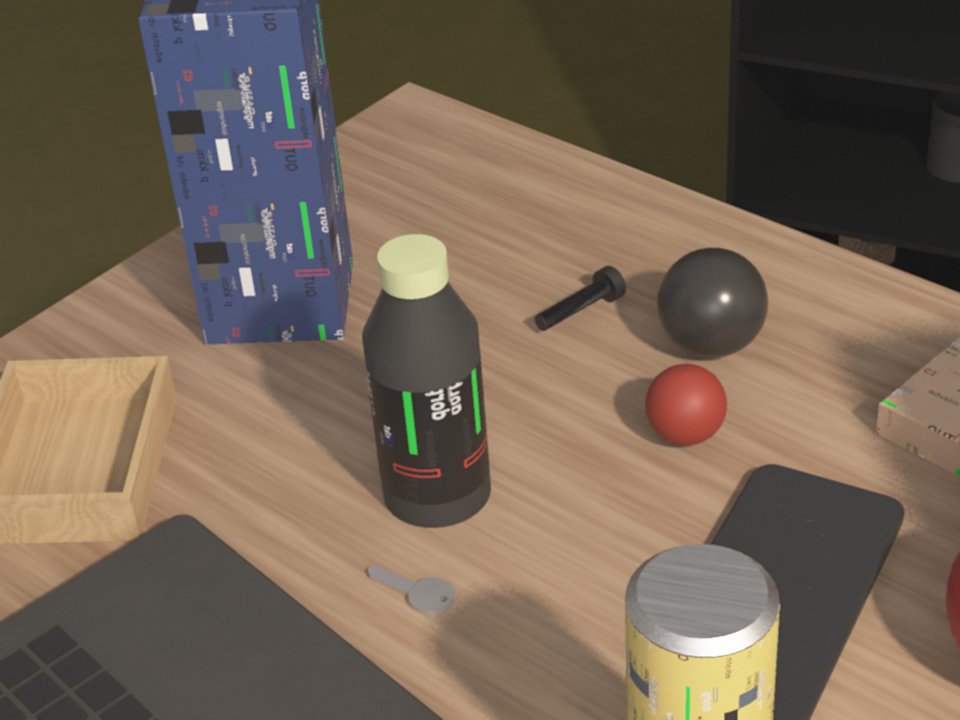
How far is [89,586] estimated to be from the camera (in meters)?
0.806

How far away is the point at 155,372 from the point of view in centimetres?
90.0

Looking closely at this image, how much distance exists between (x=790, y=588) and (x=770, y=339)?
18.8cm

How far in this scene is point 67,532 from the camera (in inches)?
33.19

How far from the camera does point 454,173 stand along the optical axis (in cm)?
107.8

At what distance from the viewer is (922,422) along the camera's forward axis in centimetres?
84.4

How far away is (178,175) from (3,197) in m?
1.765

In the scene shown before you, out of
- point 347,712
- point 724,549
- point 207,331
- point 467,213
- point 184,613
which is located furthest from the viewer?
point 467,213

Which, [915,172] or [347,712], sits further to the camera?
[915,172]

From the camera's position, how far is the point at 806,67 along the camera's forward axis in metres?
1.901

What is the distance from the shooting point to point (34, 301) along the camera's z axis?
2.362 metres

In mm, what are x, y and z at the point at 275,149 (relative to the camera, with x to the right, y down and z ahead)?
(-101, -104, 881)

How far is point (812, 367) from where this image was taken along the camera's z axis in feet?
2.996

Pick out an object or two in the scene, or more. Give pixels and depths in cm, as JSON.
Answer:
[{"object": "bottle", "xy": [426, 389], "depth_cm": 78.6}, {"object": "bolt", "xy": [600, 288], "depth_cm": 95.6}]

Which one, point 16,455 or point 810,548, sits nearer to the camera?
point 810,548

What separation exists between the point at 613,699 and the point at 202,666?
0.578 ft

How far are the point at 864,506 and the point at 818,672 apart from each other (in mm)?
105

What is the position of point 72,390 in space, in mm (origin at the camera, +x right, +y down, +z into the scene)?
(-211, 16, 921)
